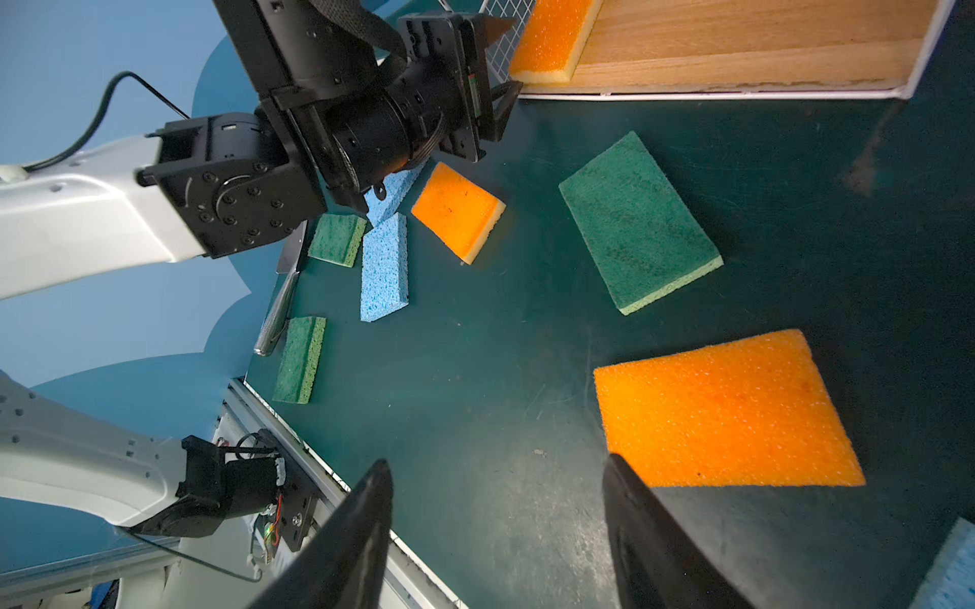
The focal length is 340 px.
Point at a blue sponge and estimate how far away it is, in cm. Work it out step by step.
Location: (384, 244)
Edge pixels: (384, 222), (384, 315)
Apparent size = 315 - 222 = 93 px
Physical size ≈ 12.5 cm
Depth = focal length × physical size / apparent size = 340 × 12.5 / 93 = 45.7 cm
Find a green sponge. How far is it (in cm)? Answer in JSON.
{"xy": [651, 250], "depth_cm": 23.8}
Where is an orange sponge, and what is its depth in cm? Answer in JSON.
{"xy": [719, 415], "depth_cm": 19.3}
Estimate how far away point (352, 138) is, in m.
0.220
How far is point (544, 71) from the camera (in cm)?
32.6
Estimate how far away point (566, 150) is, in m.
0.327
